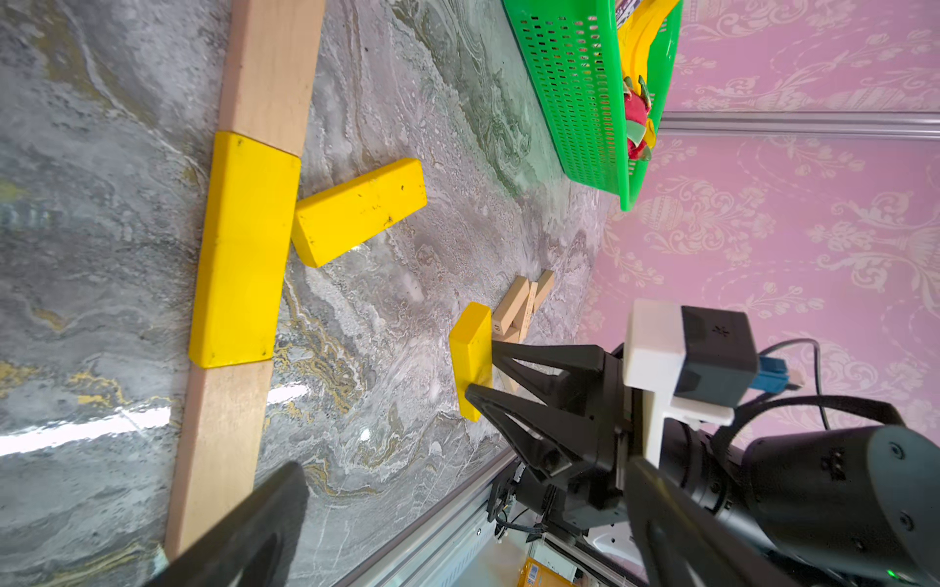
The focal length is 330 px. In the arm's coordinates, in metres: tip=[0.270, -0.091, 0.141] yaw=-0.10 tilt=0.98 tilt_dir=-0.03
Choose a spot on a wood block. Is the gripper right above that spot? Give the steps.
Wood block: pixel (471, 343)
Where the gripper would land: (262, 344)
Offset right in the image ~ 0.082 m
Offset up in the image ~ -0.021 m
Image right, in the arm's axes = (cos(yaw), sin(yaw)) = (cos(-0.10), sin(-0.10)) = (0.995, -0.100)
Image up, in the arm's axes = (-sin(yaw), cos(yaw)) = (0.100, 0.995)
Move = offset right * image right + offset up * image up = 0.082 * (0.995, -0.100) + (-0.021) * (0.100, 0.995) = (0.079, -0.029) m
Target = tip + move = (0.270, -0.091) + (0.079, -0.029) = (0.349, -0.120) m
Distance to move = sqrt(0.079**2 + (-0.029)**2) = 0.084 m
Lined up (within 0.02 m)? 0.084 >= 0.02, so no
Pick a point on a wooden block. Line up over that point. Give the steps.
Wooden block: pixel (226, 392)
Where the gripper would land: (262, 344)
Offset right in the image ~ -0.019 m
Offset up in the image ~ -0.014 m
Image right, in the arm's axes = (cos(yaw), sin(yaw)) = (cos(-0.10), sin(-0.10)) = (0.995, -0.100)
Image up, in the arm's axes = (-sin(yaw), cos(yaw)) = (0.100, 0.995)
Move = offset right * image right + offset up * image up = -0.019 * (0.995, -0.100) + (-0.014) * (0.100, 0.995) = (-0.020, -0.012) m
Target = tip + move = (0.270, -0.091) + (-0.020, -0.012) = (0.250, -0.103) m
Distance to move = sqrt((-0.020)**2 + (-0.012)**2) = 0.023 m
Already lined up (within 0.02 m)? 0.023 >= 0.02, so no
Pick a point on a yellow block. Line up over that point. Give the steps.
Yellow block: pixel (340, 216)
Where the gripper would land: (262, 344)
Offset right in the image ~ 0.052 m
Offset up in the image ~ 0.046 m
Image right, in the arm's axes = (cos(yaw), sin(yaw)) = (cos(-0.10), sin(-0.10)) = (0.995, -0.100)
Image up, in the arm's axes = (-sin(yaw), cos(yaw)) = (0.100, 0.995)
Move = offset right * image right + offset up * image up = 0.052 * (0.995, -0.100) + 0.046 * (0.100, 0.995) = (0.056, 0.041) m
Target = tip + move = (0.270, -0.091) + (0.056, 0.041) = (0.326, -0.050) m
Distance to move = sqrt(0.056**2 + 0.041**2) = 0.069 m
Already lined up (within 0.02 m)? 0.069 >= 0.02, so no
